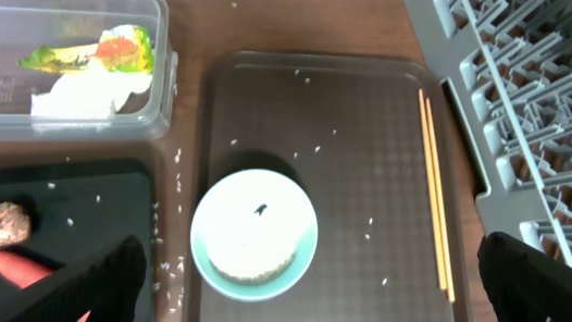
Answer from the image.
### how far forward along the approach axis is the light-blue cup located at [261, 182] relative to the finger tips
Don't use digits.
nine inches

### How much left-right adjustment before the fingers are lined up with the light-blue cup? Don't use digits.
two inches to the left

